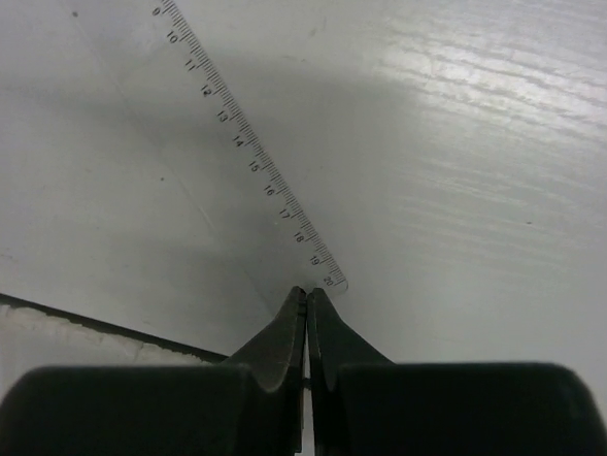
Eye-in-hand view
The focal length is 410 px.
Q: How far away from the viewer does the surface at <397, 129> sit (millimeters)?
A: ~132 millimeters
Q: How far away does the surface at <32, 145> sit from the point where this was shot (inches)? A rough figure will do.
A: ~6 inches
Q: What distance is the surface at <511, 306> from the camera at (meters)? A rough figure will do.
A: ~0.14 meters
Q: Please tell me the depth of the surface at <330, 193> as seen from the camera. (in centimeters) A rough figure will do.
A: ~14 centimeters
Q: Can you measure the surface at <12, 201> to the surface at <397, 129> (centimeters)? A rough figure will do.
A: ~15 centimeters
